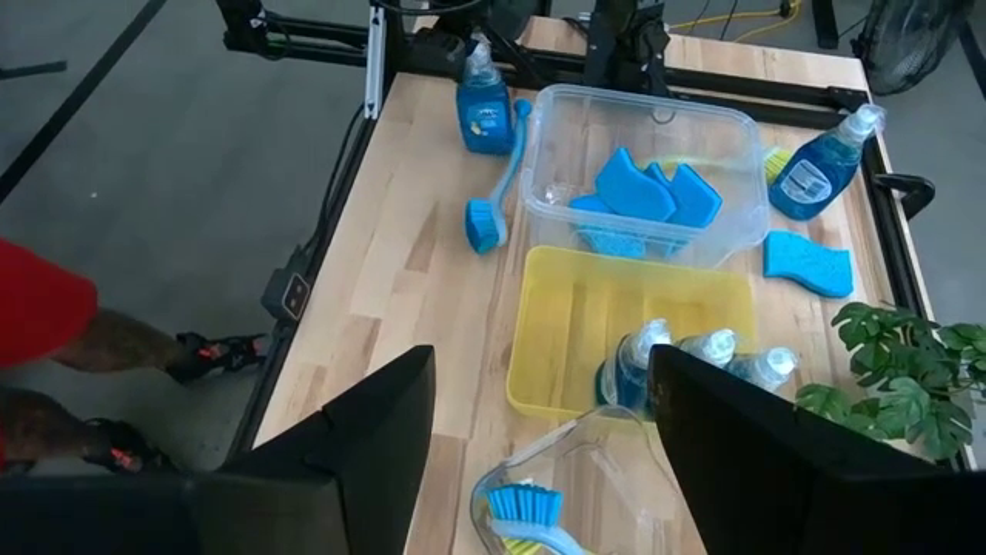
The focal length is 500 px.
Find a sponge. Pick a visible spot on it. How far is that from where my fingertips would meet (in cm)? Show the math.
Where the fingertips would meet: pixel (551, 362), depth ≈ 10.9 cm
Sponge: pixel (798, 261), depth ≈ 63.1 cm
Forward = object depth - fingertip depth = 63.1 - 10.9 = 52.2 cm
Right of the fingertips ≈ 36.5 cm
Down from the fingertips ≈ -3.9 cm
Total distance = √(forward² + right² + down²) = √(52.2² + 36.5² + (-3.9)²) = 63.8 cm
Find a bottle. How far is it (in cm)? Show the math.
Position in the image: (817, 174)
Opposite edges: (780, 209), (881, 108)
Span in the image = √((881 - 780)² + (209 - 108)²) = 143 px
Actual span ≈ 16.6 cm
Depth = focal length × actual span / span in the image = 500 × 16.6 / 143 = 58.0 cm
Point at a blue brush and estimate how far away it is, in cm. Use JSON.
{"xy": [484, 208], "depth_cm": 63.3}
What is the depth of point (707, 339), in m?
0.42
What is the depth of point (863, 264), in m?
0.65
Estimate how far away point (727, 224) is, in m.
0.57
